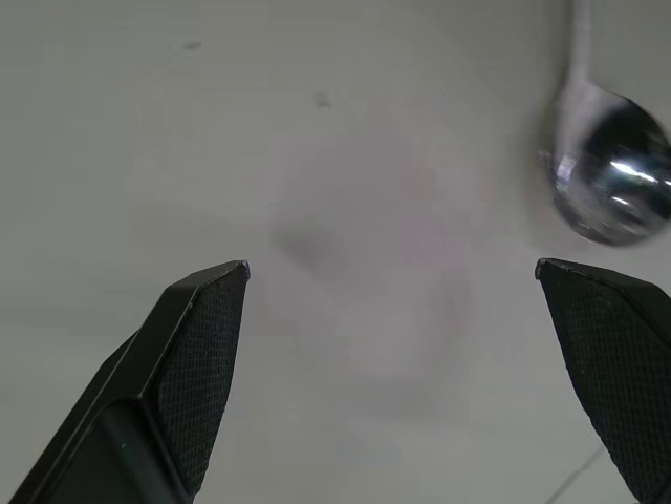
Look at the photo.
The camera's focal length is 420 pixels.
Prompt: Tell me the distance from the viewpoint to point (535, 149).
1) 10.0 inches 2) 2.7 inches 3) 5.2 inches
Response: 3

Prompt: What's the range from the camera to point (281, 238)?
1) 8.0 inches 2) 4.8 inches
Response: 2

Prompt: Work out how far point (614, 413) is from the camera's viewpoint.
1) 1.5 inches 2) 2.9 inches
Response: 2

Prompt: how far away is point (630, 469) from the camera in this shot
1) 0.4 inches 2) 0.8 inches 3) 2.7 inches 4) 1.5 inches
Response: 3

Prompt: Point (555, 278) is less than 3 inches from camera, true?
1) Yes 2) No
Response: 2

